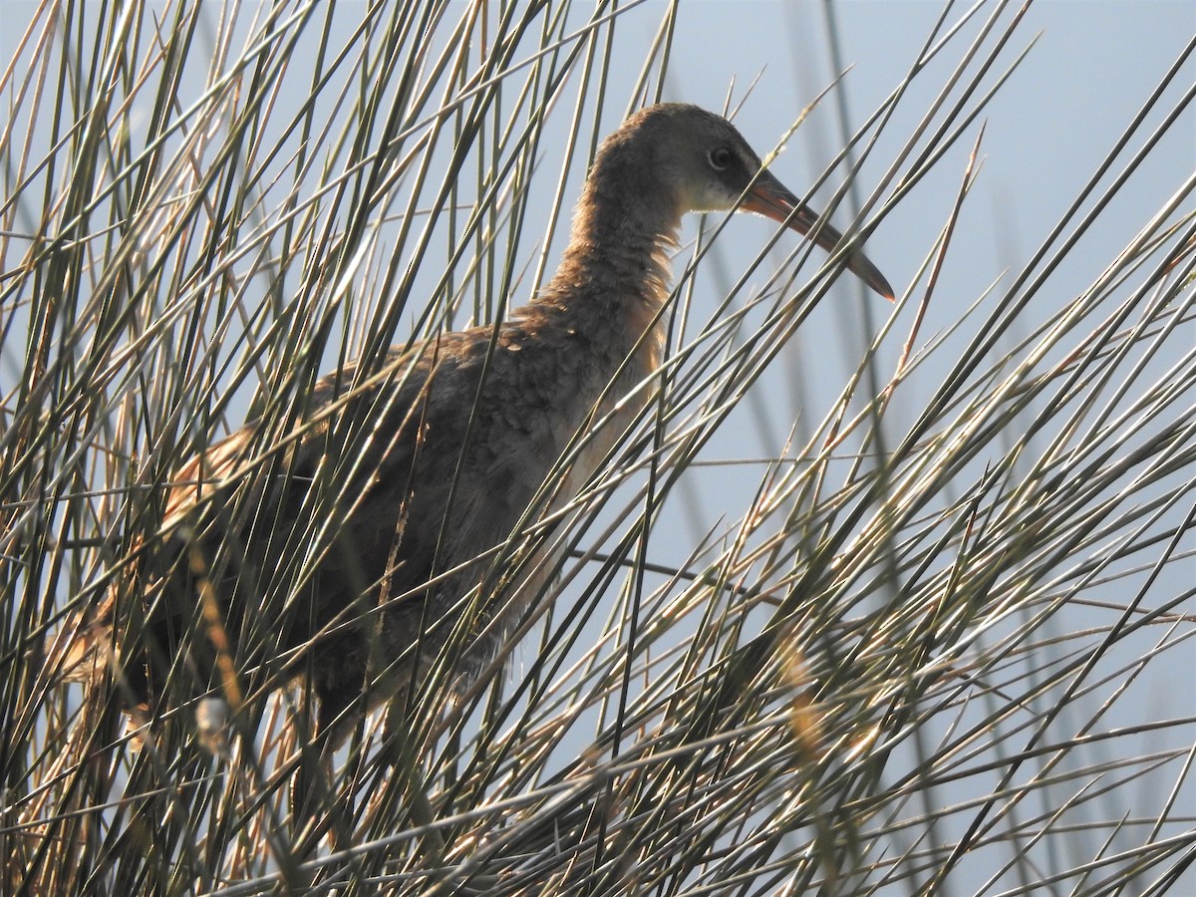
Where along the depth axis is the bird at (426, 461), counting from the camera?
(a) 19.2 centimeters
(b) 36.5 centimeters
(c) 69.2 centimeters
(c) 69.2 centimeters
